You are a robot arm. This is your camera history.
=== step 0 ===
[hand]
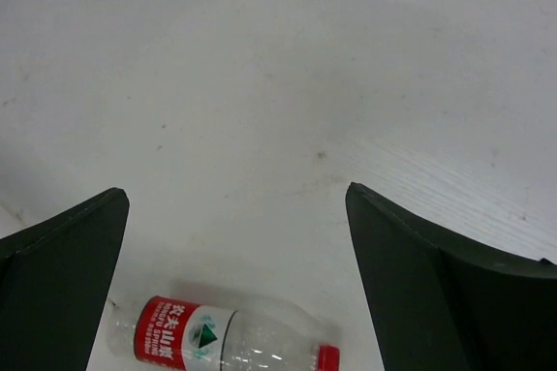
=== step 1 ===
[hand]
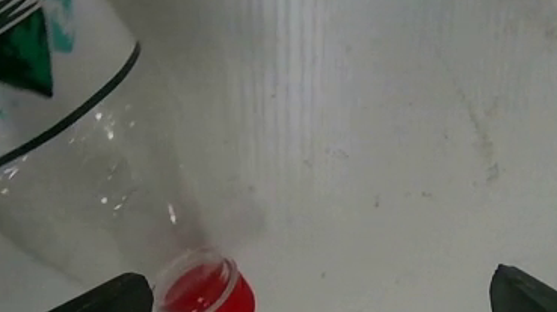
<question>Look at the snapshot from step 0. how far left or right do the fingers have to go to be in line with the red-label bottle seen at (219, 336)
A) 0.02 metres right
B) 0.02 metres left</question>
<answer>B)</answer>
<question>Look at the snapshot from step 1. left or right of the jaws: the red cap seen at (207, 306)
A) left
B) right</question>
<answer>A)</answer>
